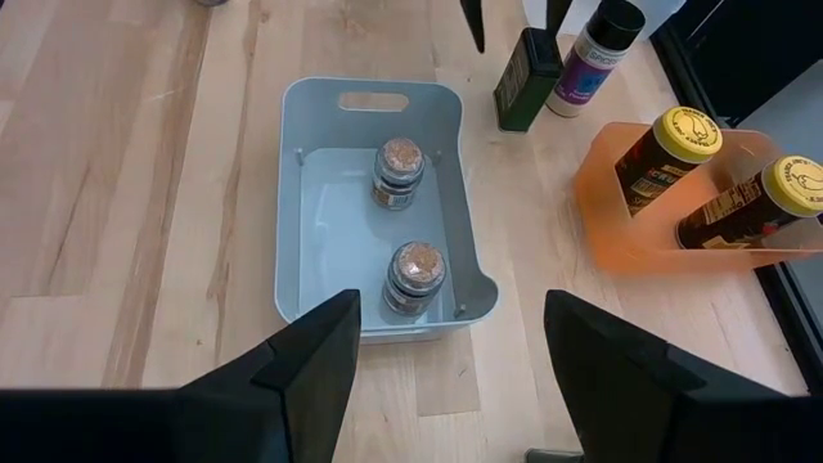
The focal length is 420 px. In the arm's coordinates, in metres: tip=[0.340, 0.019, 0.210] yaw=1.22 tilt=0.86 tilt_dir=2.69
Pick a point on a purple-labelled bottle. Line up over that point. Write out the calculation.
Purple-labelled bottle: pixel (615, 23)
Where the gripper would land: (393, 402)
Error right in the picture ≈ 0.179 m
Error up in the picture ≈ 0.298 m
Picture right, in the arm's axes = (cos(yaw), sin(yaw)) = (cos(1.22), sin(1.22)) = (0.344, 0.939)
Picture up, in the arm's axes = (-sin(yaw), cos(yaw)) = (-0.939, 0.344)
Move = error right * picture right + error up * picture up = 0.179 * (0.344, 0.939) + 0.298 * (-0.939, 0.344) = (-0.218, 0.271) m
Target = tip + move = (0.340, 0.019) + (-0.218, 0.271) = (0.122, 0.290) m
Distance to move = sqrt((-0.218)^2 + 0.271^2) = 0.348 m
Lined up before moving (within 0.02 m)? 0.348 >= 0.02, so no
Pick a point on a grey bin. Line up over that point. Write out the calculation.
Grey bin: pixel (341, 236)
Where the gripper would land: (393, 402)
Error right in the picture ≈ -0.047 m
Error up in the picture ≈ 0.129 m
Picture right, in the arm's axes = (cos(yaw), sin(yaw)) = (cos(1.22), sin(1.22)) = (0.344, 0.939)
Picture up, in the arm's axes = (-sin(yaw), cos(yaw)) = (-0.939, 0.344)
Move = error right * picture right + error up * picture up = -0.047 * (0.344, 0.939) + 0.129 * (-0.939, 0.344) = (-0.137, 0.000) m
Target = tip + move = (0.340, 0.019) + (-0.137, 0.000) = (0.203, 0.019) m
Distance to move = sqrt((-0.137)^2 + 0.000^2) = 0.137 m
Lined up before moving (within 0.02 m)? 0.137 >= 0.02, so no
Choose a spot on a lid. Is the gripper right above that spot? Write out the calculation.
Lid: pixel (687, 130)
Where the gripper would land: (393, 402)
Error right in the picture ≈ 0.211 m
Error up in the picture ≈ 0.183 m
Picture right, in the arm's axes = (cos(yaw), sin(yaw)) = (cos(1.22), sin(1.22)) = (0.344, 0.939)
Picture up, in the arm's axes = (-sin(yaw), cos(yaw)) = (-0.939, 0.344)
Move = error right * picture right + error up * picture up = 0.211 * (0.344, 0.939) + 0.183 * (-0.939, 0.344) = (-0.099, 0.261) m
Target = tip + move = (0.340, 0.019) + (-0.099, 0.261) = (0.241, 0.280) m
Distance to move = sqrt((-0.099)^2 + 0.261^2) = 0.279 m
Lined up (within 0.02 m)? 0.279 >= 0.02, so no
